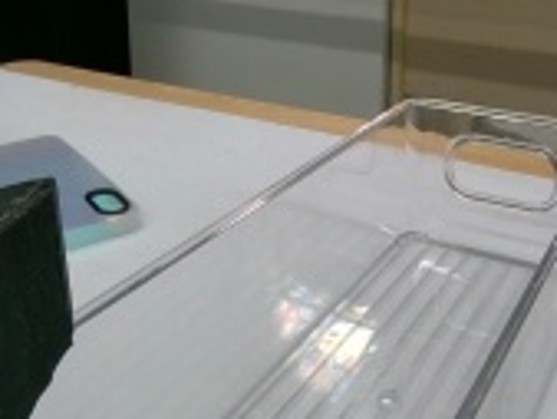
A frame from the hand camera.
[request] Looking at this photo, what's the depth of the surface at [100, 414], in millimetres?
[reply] Somewhere near 198mm.
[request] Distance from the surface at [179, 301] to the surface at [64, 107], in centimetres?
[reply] Around 40.9cm.
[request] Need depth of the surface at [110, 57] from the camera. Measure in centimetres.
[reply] About 168.3cm.
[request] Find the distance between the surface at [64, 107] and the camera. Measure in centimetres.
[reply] The camera is 58.4cm from the surface at [64, 107].
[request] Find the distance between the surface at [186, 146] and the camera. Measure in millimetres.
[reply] 496mm from the camera.
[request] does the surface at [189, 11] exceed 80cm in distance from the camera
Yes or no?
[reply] Yes
